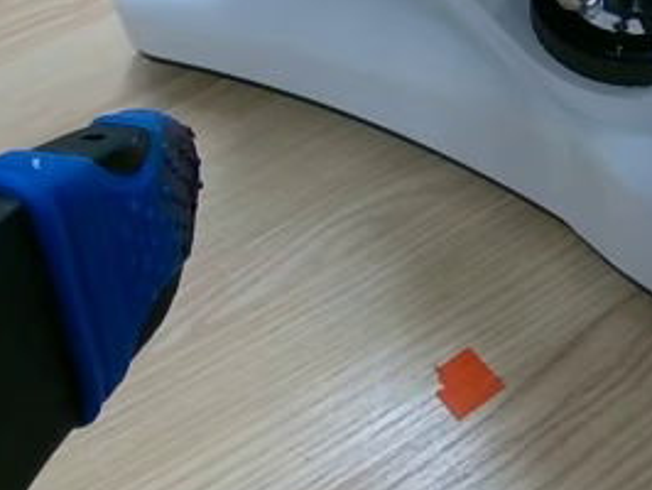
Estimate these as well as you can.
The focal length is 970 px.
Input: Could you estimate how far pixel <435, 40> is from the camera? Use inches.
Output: 13.1 inches
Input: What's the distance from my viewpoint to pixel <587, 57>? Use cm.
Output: 28.8 centimetres
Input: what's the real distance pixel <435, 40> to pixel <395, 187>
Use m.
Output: 0.063 metres
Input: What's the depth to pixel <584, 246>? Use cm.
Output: 34.3 centimetres
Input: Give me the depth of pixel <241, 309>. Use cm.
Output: 35.2 centimetres
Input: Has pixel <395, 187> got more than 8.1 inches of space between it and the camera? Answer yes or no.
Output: Yes
